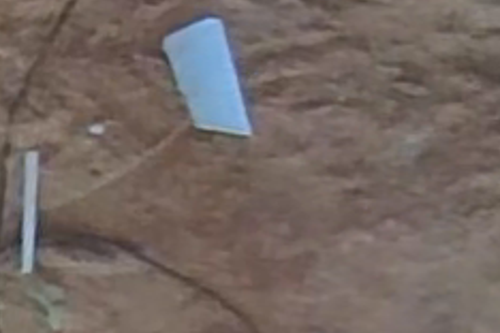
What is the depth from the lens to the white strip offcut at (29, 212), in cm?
116.5
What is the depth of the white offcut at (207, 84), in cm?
119.8
